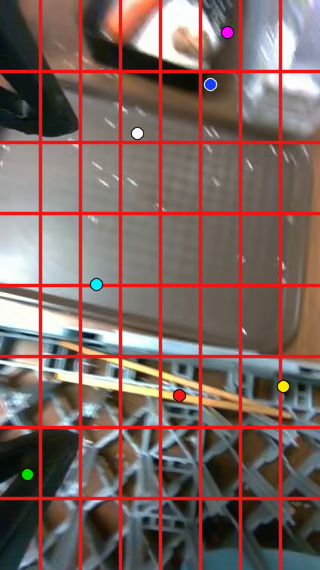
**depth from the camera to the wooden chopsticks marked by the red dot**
26.9 cm

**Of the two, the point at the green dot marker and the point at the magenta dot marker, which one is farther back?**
The point at the magenta dot marker

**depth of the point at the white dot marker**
38.0 cm

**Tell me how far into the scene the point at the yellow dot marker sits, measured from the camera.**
31.2 cm

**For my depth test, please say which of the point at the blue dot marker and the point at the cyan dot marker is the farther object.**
The point at the blue dot marker

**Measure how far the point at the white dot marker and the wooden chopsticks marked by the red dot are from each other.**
32.6 cm

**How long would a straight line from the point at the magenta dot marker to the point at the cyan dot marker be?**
44.2 cm

